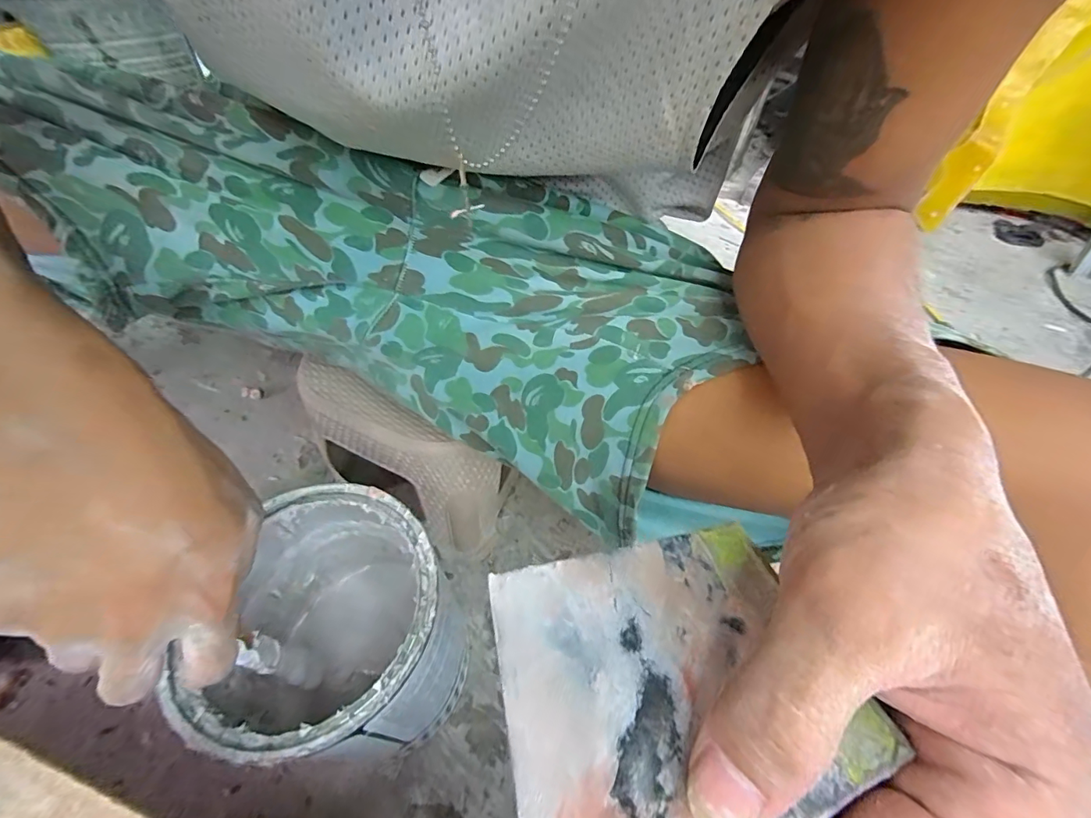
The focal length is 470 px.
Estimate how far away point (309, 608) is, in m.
0.29
